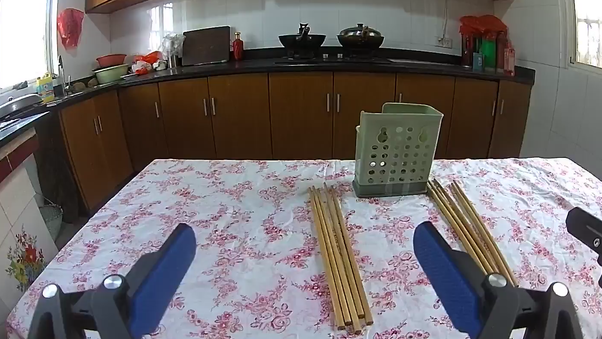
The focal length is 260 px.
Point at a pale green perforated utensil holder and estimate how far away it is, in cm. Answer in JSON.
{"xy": [396, 139], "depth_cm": 38.4}
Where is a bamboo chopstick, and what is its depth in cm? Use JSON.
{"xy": [315, 213], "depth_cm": 38.0}
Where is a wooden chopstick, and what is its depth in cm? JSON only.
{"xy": [341, 220], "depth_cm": 36.2}
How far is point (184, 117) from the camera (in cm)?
158.8
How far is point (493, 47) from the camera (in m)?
1.61
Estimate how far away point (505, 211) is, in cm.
35.2
